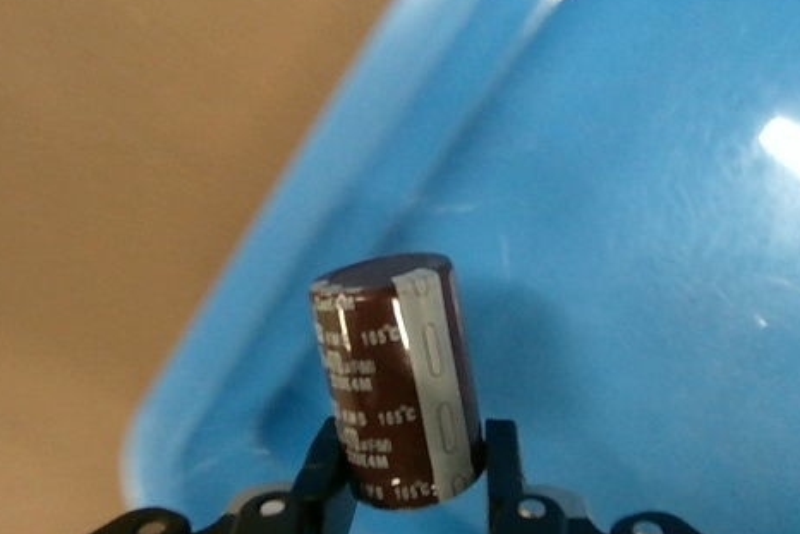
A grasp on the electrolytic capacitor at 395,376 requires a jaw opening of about 0.026m.
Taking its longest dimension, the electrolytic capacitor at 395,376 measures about 0.048m.
